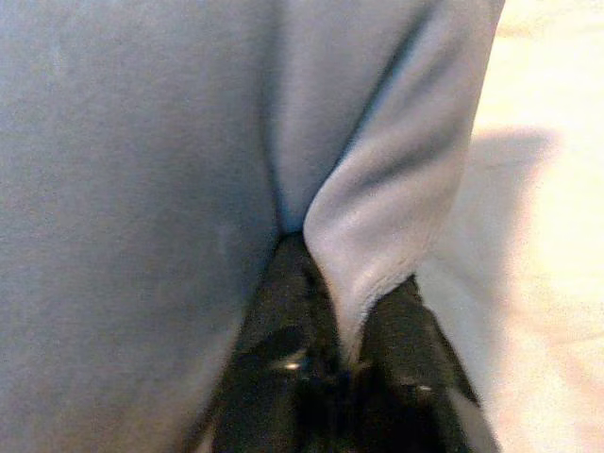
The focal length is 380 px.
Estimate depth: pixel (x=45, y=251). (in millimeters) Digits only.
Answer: 64
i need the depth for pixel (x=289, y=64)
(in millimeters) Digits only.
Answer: 73
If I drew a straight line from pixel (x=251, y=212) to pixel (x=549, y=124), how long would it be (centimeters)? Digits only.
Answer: 29.3
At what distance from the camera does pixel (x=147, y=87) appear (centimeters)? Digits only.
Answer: 6.6
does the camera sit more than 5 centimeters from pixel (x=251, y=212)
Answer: Yes.
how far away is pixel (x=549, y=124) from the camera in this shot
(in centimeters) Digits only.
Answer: 28.5
